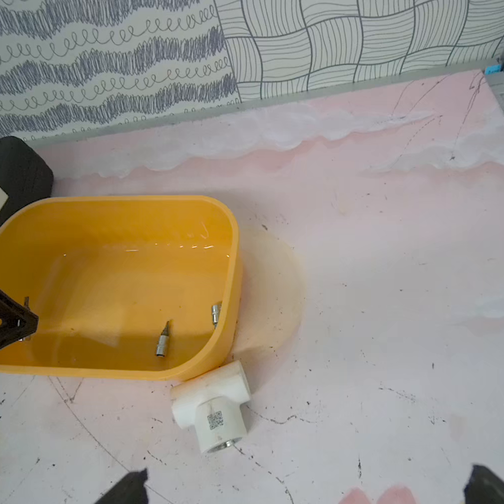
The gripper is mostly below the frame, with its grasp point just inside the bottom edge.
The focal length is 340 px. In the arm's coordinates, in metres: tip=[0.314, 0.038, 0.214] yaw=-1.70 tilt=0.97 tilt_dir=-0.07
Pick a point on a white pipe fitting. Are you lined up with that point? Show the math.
White pipe fitting: at (208, 397)
Spot straight below the gripper: (325, 490)
Gap right in the image: about -0.091 m
Gap up in the image: about 0.060 m
Image right, in the arm's axes = (cos(yaw), sin(yaw)) = (cos(-1.70), sin(-1.70)) = (-0.129, -0.992)
Image up, in the arm's axes = (-sin(yaw), cos(yaw)) = (0.992, -0.129)
Move = gap right * image right + gap up * image up = -0.091 * (-0.129, -0.992) + 0.060 * (0.992, -0.129) = (0.071, 0.083) m
New position = tip + move = (0.314, 0.038) + (0.071, 0.083) = (0.385, 0.121) m
Distance to move = sqrt(0.071^2 + 0.083^2) = 0.109 m
Lined up (within 0.02 m)? 0.109 >= 0.02, so no
